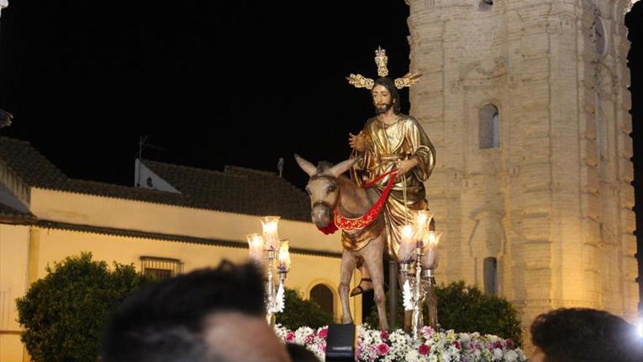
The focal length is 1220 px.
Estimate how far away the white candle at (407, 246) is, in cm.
1287.5
